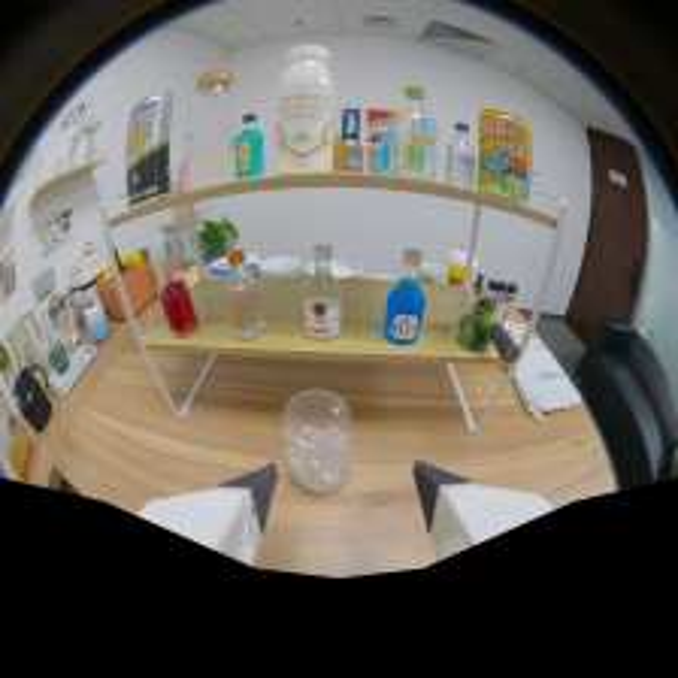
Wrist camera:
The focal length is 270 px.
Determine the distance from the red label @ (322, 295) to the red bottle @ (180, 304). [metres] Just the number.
0.166
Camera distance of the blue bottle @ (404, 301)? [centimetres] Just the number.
25.1
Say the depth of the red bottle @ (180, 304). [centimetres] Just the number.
26.2
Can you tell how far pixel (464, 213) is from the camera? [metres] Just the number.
1.743
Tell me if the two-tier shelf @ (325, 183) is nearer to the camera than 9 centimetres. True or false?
False.
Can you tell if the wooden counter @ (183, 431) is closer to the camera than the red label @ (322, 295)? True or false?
False.
